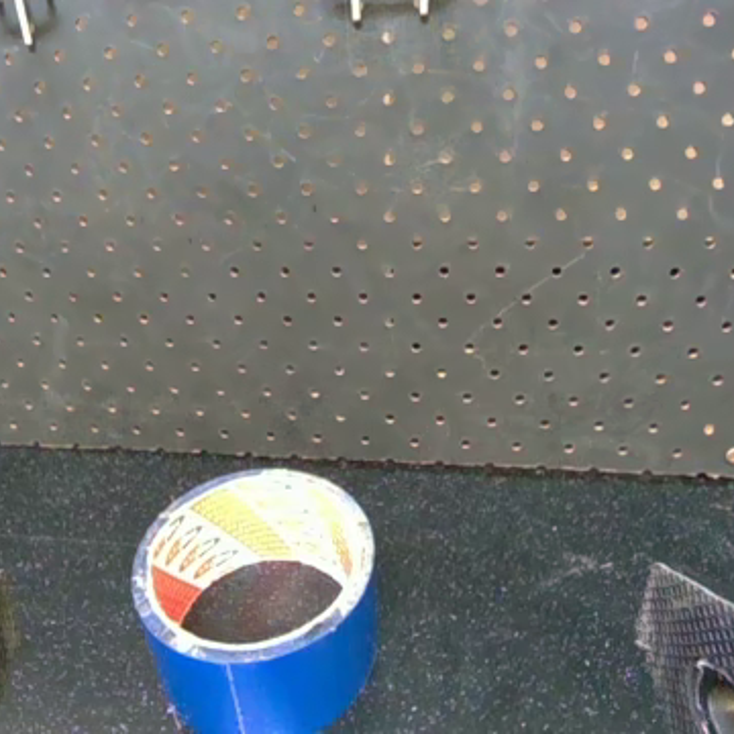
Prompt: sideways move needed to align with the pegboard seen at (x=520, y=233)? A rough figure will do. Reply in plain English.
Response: Measured sideways from the fingers, the position of the pegboard is 8 cm to the right.

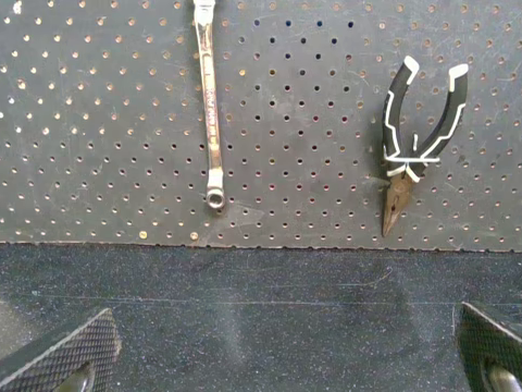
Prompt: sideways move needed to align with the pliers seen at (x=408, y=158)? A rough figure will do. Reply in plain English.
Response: Measured sideways from the fingers, the position of the pliers seen at (x=408, y=158) is 10 cm to the right.

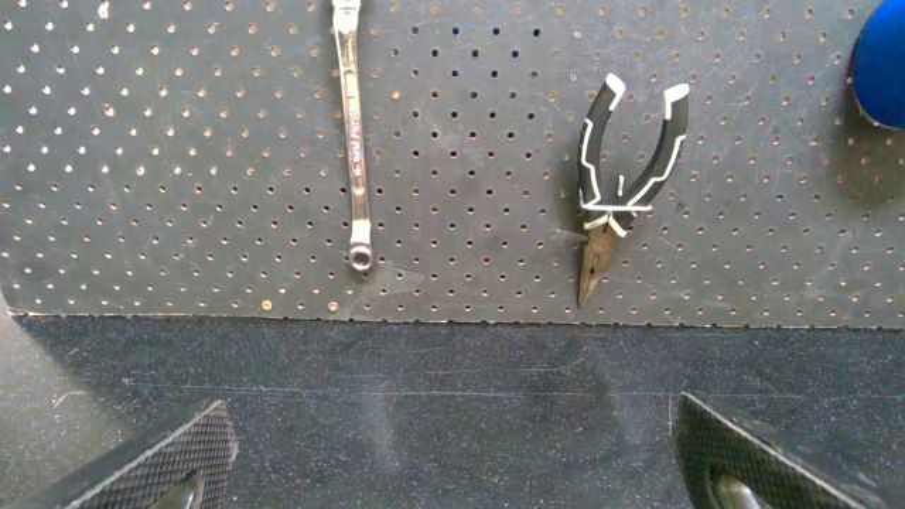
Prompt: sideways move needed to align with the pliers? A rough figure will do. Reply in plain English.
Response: Measured sideways from the fingers, the position of the pliers is 10 cm to the right.

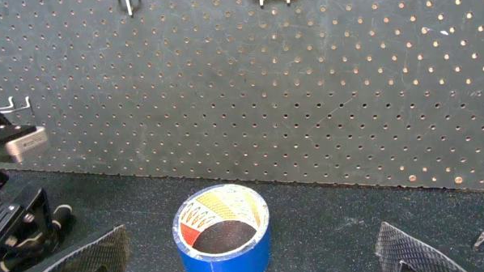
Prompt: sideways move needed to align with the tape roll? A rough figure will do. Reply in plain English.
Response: Measured sideways from the fingers, the position of the tape roll is 4 cm to the left.

